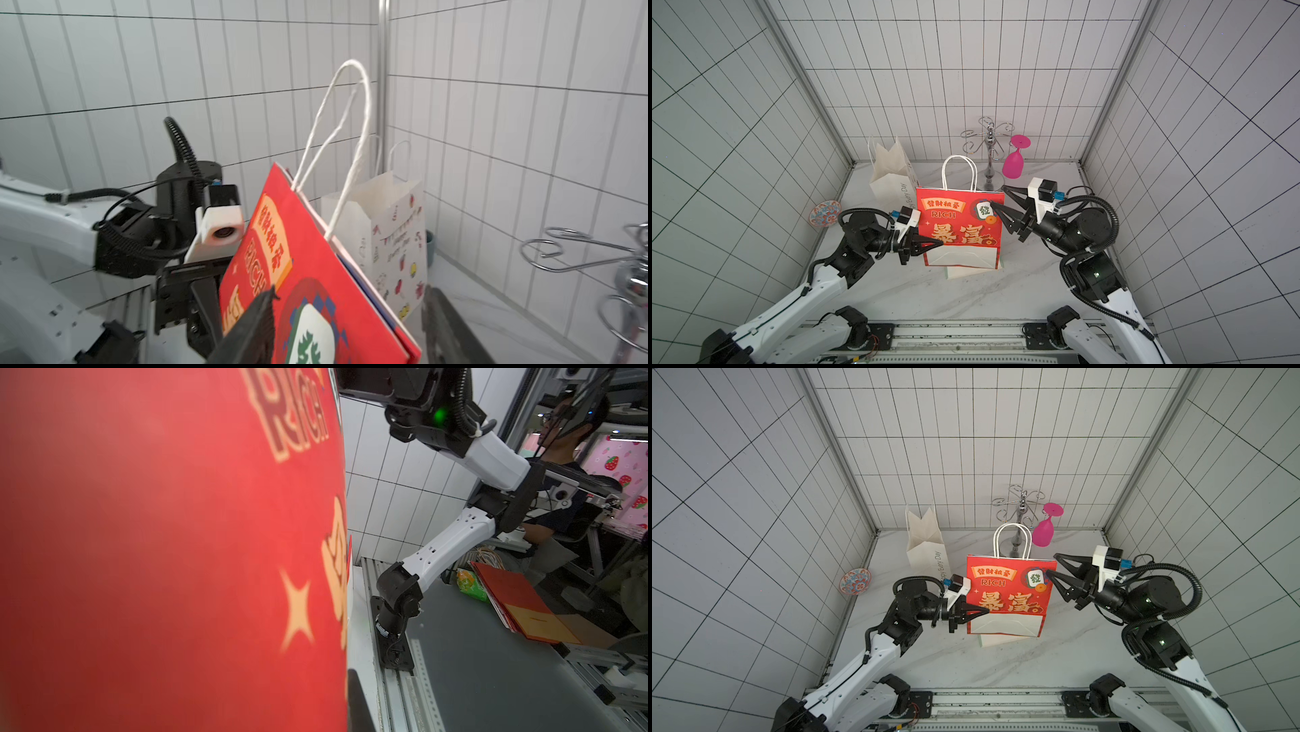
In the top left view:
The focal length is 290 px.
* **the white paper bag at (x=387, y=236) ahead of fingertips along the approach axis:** 329 mm
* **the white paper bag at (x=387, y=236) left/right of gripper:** right
